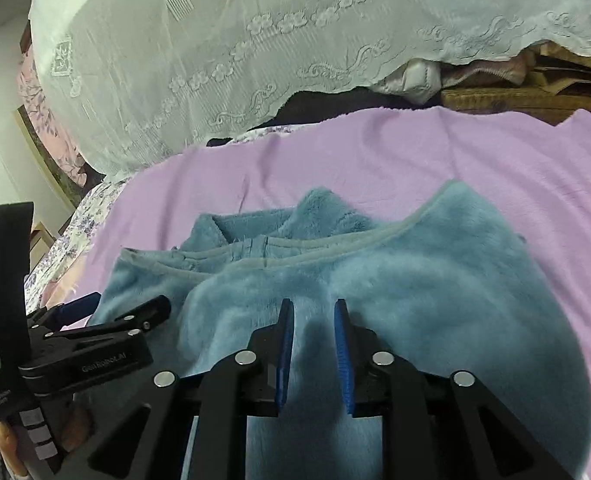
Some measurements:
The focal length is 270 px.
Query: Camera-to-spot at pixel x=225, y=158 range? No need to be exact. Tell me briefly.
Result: 37 centimeters.
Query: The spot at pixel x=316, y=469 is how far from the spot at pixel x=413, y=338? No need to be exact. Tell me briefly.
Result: About 7 centimeters, straight-line.
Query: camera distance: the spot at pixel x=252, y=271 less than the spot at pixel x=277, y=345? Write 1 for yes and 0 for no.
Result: 0
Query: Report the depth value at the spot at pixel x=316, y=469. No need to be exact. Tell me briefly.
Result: Depth: 8 centimeters.
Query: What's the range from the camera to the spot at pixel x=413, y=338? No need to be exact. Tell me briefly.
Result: 10 centimeters from the camera.
